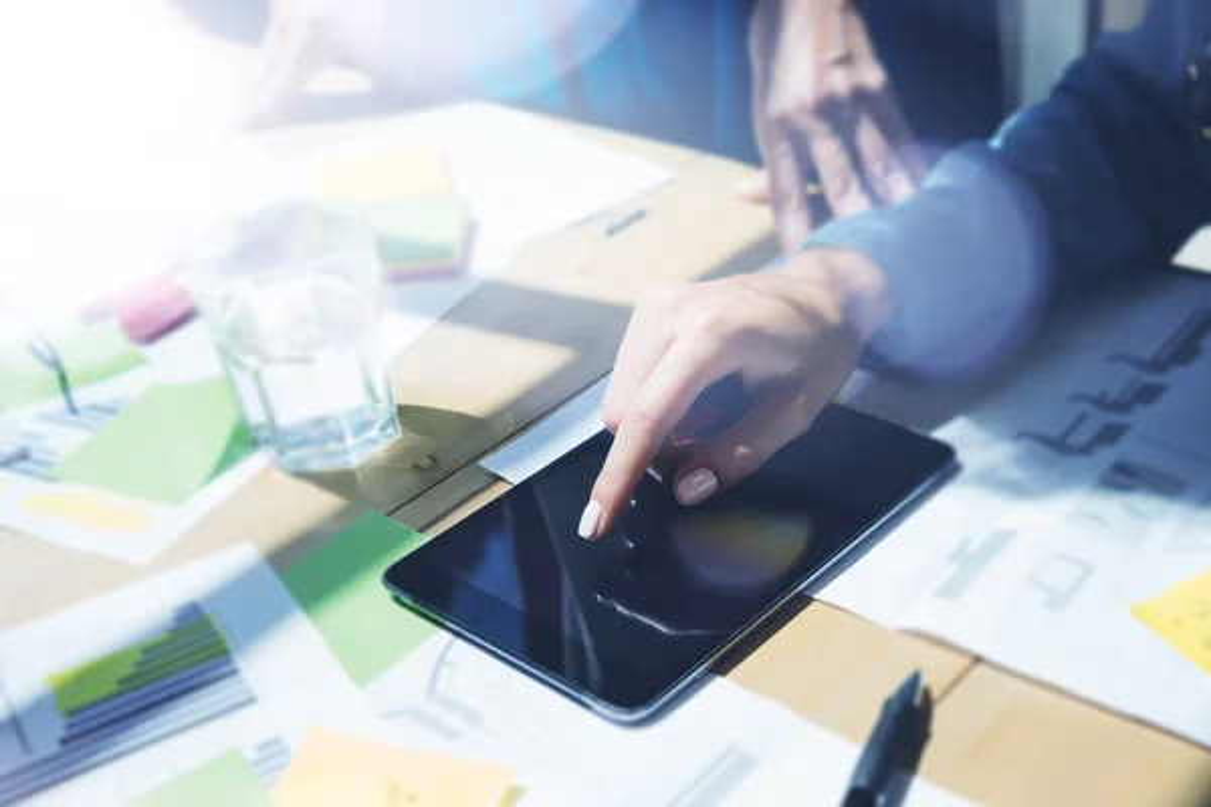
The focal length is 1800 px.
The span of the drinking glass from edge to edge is 7.2 centimeters.
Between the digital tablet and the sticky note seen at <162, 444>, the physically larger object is the digital tablet.
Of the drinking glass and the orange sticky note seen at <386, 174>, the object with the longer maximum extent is the drinking glass.
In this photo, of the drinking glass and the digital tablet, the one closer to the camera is the digital tablet.
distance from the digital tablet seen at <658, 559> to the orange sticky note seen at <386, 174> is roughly 39.2 centimeters
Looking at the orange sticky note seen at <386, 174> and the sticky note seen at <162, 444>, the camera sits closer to the sticky note.
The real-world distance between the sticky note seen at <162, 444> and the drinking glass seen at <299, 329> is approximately 7.7 centimeters.
